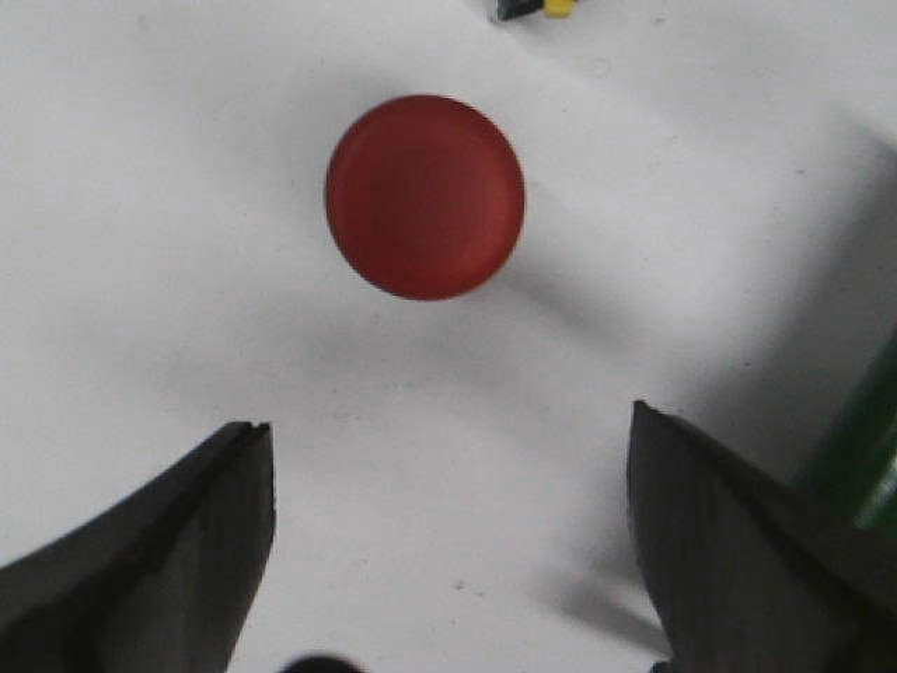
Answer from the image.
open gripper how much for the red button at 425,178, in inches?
about 1.5 in
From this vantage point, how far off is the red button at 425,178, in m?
about 0.129 m
